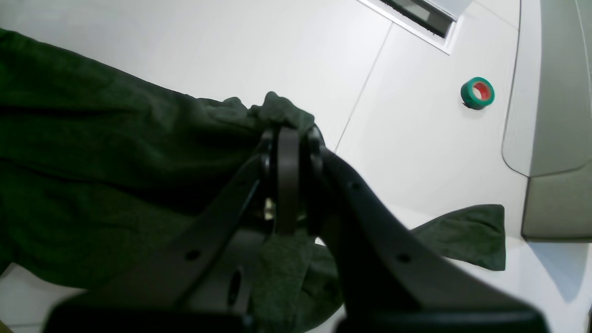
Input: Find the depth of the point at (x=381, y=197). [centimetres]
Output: About 37.5 centimetres from the camera.
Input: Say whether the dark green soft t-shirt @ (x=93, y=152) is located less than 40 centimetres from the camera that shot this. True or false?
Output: True
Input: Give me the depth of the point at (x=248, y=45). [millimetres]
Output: Depth: 391 millimetres.
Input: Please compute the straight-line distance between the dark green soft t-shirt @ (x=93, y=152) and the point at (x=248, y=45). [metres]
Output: Straight line: 0.256 metres.
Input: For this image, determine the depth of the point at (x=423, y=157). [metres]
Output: It's roughly 0.407 metres from the lens.
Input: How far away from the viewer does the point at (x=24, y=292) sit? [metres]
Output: I'd estimate 0.264 metres.
